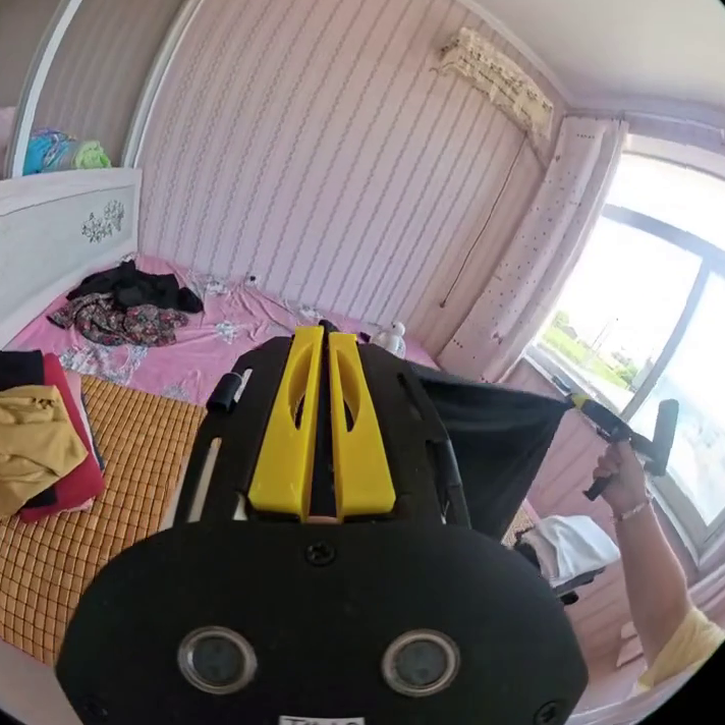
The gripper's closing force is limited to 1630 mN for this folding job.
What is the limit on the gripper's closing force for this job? 1630 mN
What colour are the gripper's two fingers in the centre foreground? Yellow
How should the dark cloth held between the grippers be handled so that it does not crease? Keep it gently stretched
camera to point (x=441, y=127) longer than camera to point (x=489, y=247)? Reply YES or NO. NO
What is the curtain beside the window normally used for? It is normally used to block light and provide privacy.
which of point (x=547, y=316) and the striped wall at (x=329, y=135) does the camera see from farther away point (x=547, y=316)
